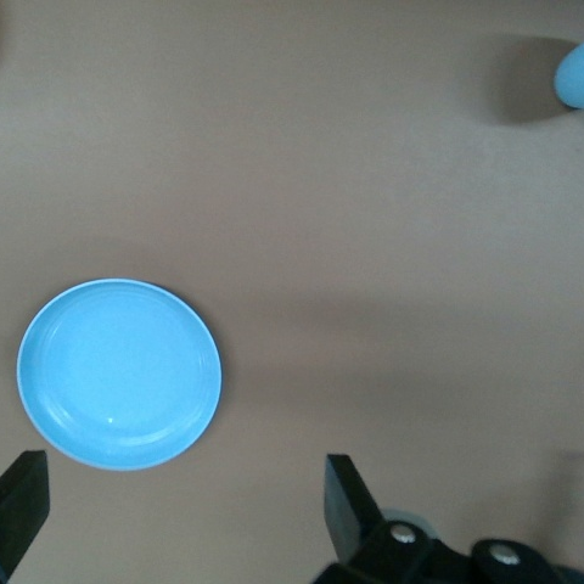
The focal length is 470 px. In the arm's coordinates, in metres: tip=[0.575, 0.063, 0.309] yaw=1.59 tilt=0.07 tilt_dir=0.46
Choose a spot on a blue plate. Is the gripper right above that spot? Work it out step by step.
Blue plate: pixel (119, 370)
Spot straight below the gripper: (199, 298)
Gap right in the image ~ -0.082 m
Gap up in the image ~ -0.073 m
Image right, in the arm's axes = (cos(yaw), sin(yaw)) = (cos(1.59), sin(1.59)) = (-0.019, 1.000)
Image up, in the arm's axes = (-sin(yaw), cos(yaw)) = (-1.000, -0.019)
Move = gap right * image right + gap up * image up = -0.082 * (-0.019, 1.000) + (-0.073) * (-1.000, -0.019) = (0.075, -0.081) m
Target = tip + move = (0.575, 0.063) + (0.075, -0.081) = (0.650, -0.018) m
Distance to move = sqrt(0.075**2 + (-0.081)**2) = 0.110 m
Lined up (within 0.02 m)? 0.110 >= 0.02, so no
